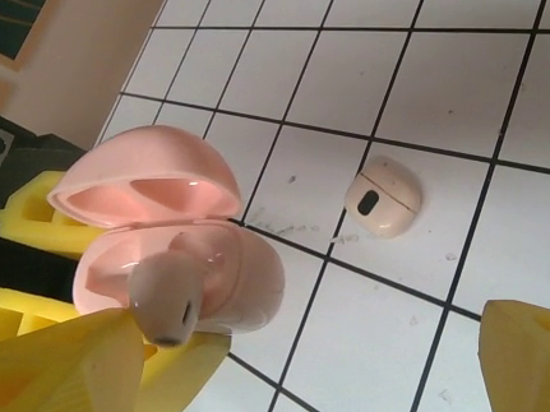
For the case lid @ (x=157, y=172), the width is 2.2 cm.
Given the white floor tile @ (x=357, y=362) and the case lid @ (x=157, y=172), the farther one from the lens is the white floor tile.
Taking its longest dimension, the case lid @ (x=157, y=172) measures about 3.7 cm.
